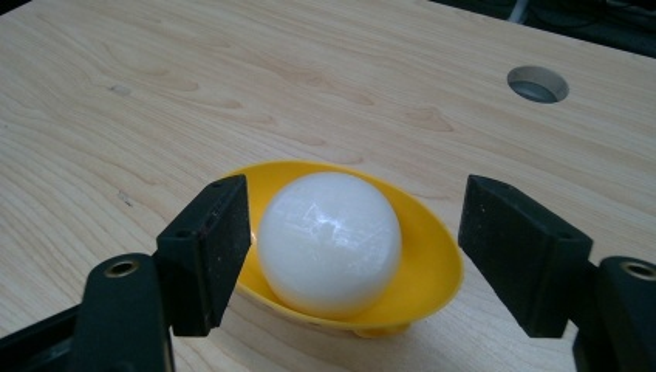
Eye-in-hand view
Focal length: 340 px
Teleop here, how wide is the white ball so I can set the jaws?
~64 mm
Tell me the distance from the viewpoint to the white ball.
~145 mm
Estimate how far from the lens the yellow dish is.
~152 mm
